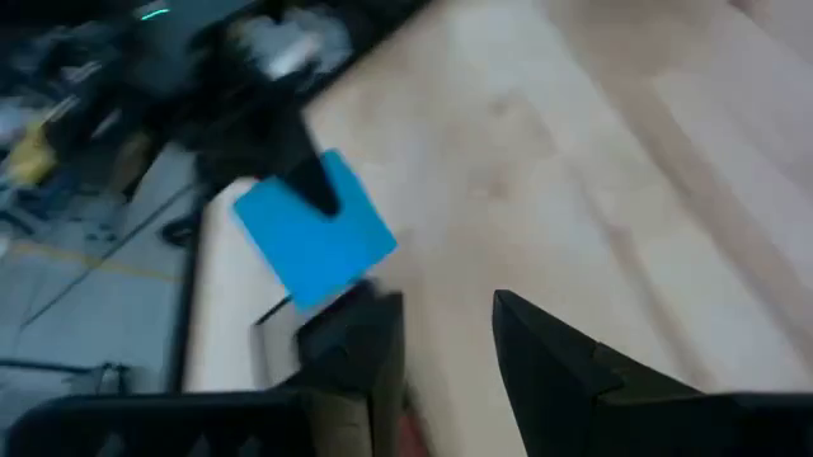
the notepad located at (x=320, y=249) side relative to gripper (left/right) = left
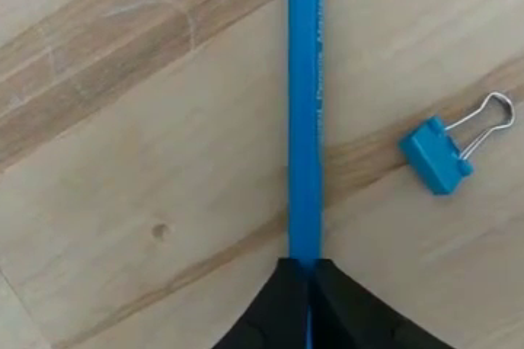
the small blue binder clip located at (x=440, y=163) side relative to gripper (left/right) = right
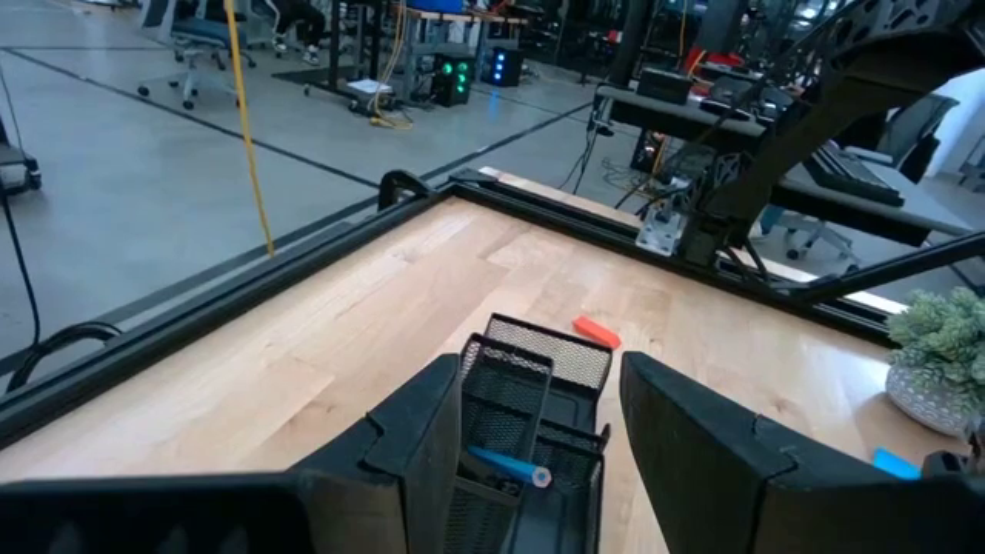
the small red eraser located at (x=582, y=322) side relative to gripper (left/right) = right
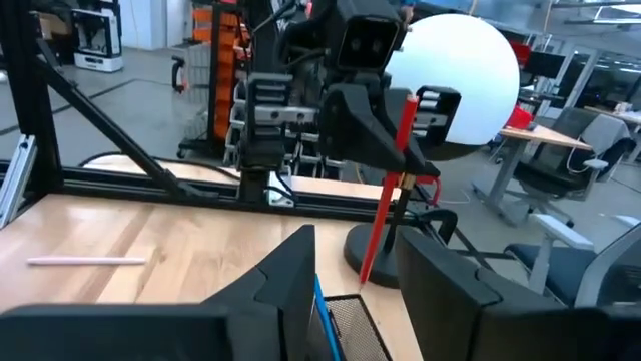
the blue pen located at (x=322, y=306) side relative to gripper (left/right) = left
